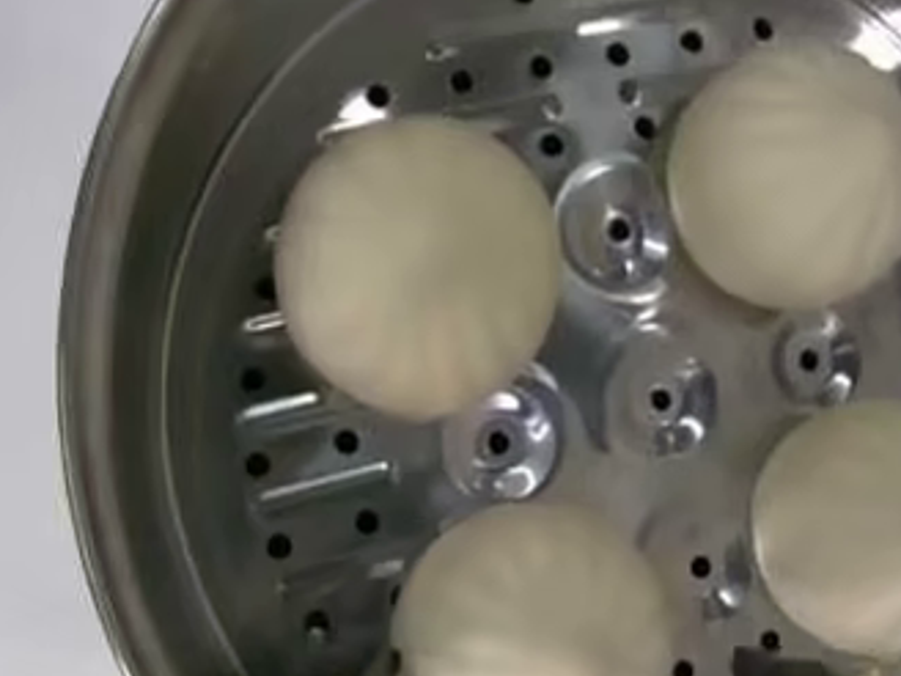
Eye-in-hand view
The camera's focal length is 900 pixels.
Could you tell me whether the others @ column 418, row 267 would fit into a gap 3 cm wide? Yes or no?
No.

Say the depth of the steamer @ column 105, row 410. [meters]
Roughly 0.175 m.

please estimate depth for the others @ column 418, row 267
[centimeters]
Roughly 20.6 cm.

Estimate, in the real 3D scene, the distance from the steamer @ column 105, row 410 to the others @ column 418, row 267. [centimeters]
Roughly 7.4 cm.

